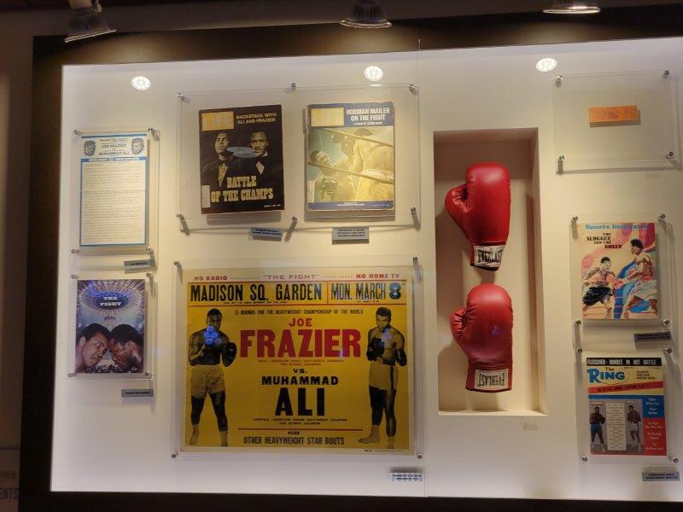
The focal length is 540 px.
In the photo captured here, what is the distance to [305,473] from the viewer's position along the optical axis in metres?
1.95

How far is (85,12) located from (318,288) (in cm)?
131

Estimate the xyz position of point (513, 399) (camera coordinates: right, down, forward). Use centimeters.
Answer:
(66, 55, 207)

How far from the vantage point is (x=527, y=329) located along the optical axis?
2.08 meters

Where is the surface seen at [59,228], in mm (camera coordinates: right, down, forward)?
(-1069, -105, 2031)

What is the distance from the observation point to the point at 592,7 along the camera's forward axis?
1725 millimetres

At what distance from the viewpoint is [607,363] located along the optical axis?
190 centimetres

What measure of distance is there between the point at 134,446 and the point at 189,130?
1213mm

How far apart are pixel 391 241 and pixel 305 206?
1.14 ft

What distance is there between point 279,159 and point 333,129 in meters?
0.23

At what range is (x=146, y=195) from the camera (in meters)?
2.05

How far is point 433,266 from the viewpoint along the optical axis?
1.96 meters

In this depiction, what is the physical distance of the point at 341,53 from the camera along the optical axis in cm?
198

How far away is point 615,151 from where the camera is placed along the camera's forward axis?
196cm

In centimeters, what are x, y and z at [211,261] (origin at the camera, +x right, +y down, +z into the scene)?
(-49, 2, 202)

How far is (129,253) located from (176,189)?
301 mm

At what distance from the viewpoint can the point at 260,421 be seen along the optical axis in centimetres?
195

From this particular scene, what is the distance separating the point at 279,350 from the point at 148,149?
0.92 meters
